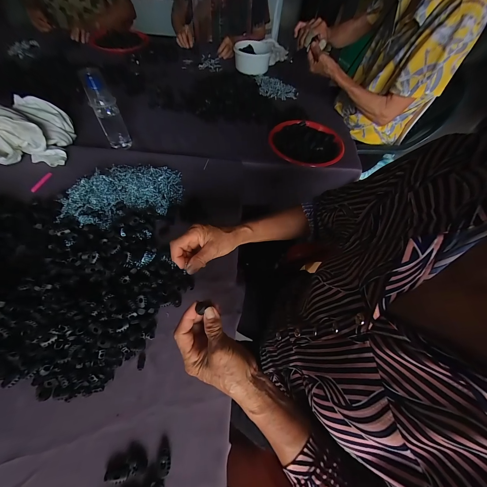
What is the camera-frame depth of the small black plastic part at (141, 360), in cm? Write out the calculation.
Edge pixels: (143, 351), (139, 370)
Physical size parallel to the image plane ≈ 3.1 cm
Apparent size = √((143 - 139)² + (370 - 351)²) = 19 px
Focal length ≈ 220 px
Depth = focal length · physical size / apparent size = 220 · 3.1 / 19 = 35.9 cm
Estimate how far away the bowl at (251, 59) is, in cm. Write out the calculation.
Edge pixels: (234, 55), (270, 55)
Physical size parallel to the image plane ≈ 15.9 cm
Apparent size = 270 - 234 = 36 px
Depth = focal length · physical size / apparent size = 220 · 15.9 / 36 = 97.2 cm
